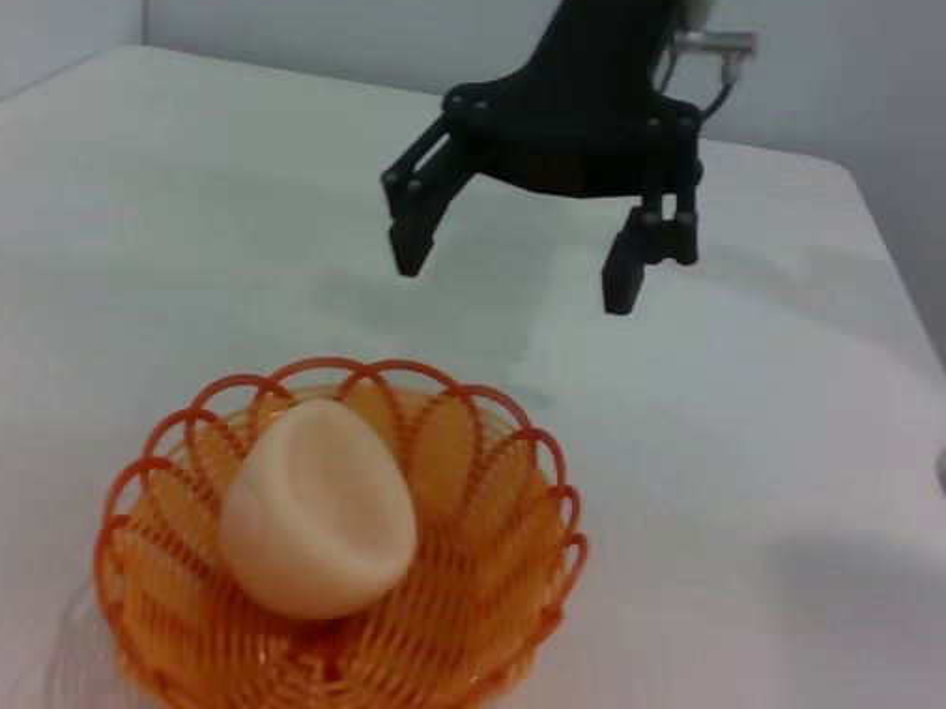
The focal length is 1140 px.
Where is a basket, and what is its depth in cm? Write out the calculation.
Location: (457, 633)
Edge pixels: (101, 533), (576, 533)
Size in the image = 576 - 101 = 475 px
Real size ~ 15.2 cm
Depth = focal length * real size / size in the image = 1140 * 15.2 / 475 = 36.5 cm
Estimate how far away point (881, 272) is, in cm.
71.8
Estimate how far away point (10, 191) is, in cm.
68.7
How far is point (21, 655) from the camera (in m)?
0.369
